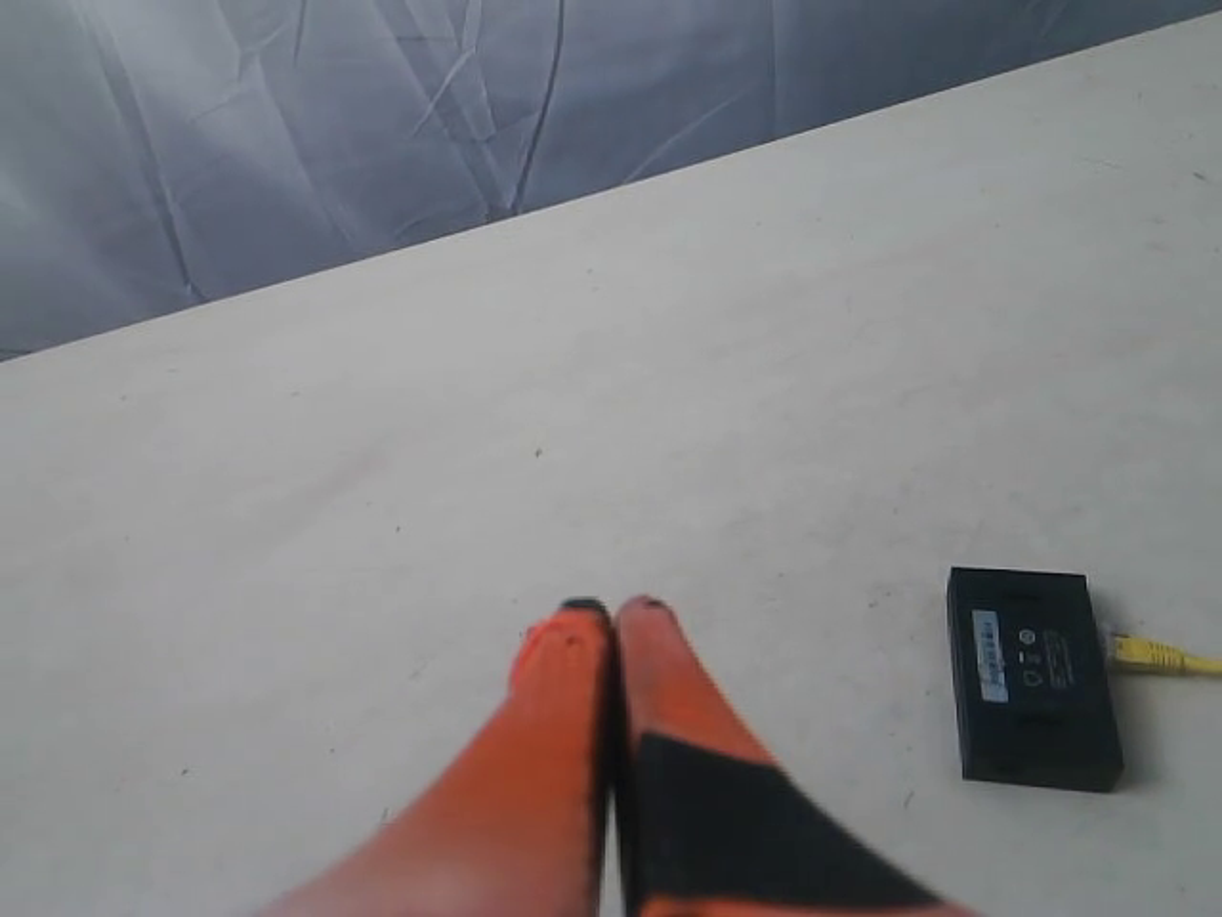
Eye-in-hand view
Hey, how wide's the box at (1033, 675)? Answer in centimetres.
~5.7 centimetres

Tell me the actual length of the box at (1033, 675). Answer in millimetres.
~84 millimetres

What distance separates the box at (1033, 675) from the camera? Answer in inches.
~14.4 inches

